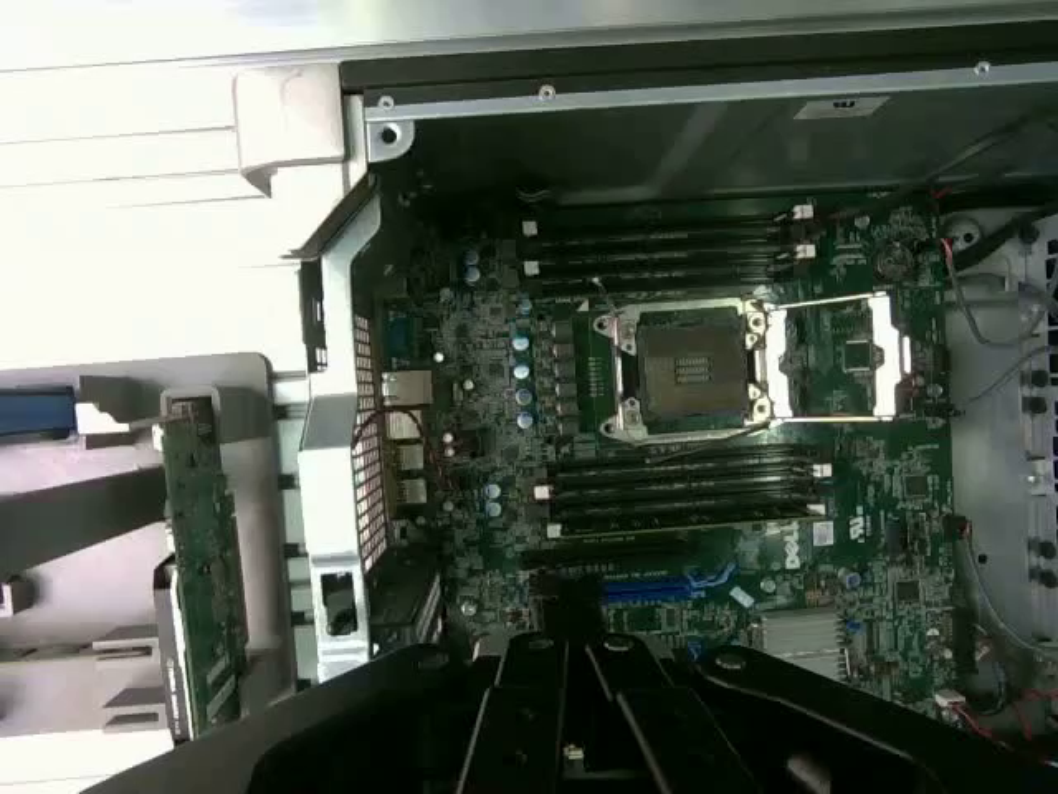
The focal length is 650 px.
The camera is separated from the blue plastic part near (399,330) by 34.1 centimetres.
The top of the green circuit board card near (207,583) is 7.4 centimetres above the work surface.
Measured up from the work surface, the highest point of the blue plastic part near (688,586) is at 2.1 centimetres.
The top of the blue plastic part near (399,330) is 2.5 centimetres above the work surface.
